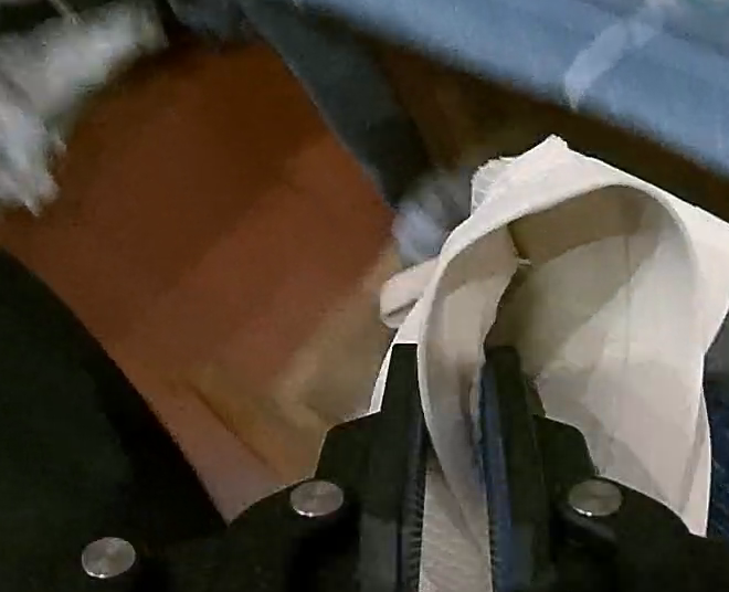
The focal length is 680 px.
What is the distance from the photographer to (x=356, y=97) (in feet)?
1.244

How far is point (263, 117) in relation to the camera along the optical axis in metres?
0.941

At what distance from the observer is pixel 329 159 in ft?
2.828

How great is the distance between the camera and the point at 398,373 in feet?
0.374

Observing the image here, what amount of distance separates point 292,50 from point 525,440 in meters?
0.290

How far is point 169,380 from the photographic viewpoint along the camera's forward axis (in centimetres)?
80.0

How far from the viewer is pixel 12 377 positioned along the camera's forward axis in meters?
0.255

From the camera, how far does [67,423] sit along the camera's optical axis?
265mm

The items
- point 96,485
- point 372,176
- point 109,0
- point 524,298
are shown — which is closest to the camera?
point 524,298

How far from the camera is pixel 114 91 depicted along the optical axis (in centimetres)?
110.2

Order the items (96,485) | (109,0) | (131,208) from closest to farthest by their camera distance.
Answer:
(109,0) → (96,485) → (131,208)

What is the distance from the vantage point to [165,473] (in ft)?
1.003

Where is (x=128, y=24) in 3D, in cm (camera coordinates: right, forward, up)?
(-39.4, 99.3, 42.1)

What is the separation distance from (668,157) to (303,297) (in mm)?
637

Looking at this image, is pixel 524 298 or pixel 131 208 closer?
pixel 524 298

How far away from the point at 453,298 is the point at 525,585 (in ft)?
0.209

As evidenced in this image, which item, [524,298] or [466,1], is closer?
[524,298]

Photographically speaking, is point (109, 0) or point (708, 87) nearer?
point (708, 87)

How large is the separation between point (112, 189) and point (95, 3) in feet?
2.804

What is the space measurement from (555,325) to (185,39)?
1114mm

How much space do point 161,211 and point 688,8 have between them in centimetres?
84.8

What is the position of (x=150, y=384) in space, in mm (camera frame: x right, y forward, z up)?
(-264, 810, -114)

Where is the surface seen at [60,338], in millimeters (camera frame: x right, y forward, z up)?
(-139, 289, -23)
